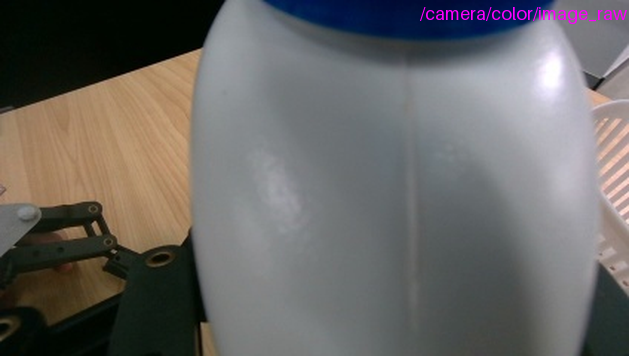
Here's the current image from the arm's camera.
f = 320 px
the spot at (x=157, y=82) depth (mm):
369
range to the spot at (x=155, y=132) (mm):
318
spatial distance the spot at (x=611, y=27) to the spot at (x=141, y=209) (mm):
1677
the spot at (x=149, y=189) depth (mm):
275
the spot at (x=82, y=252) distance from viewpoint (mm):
182
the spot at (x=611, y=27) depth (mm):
1205
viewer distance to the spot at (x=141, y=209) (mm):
262
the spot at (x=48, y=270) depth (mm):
230
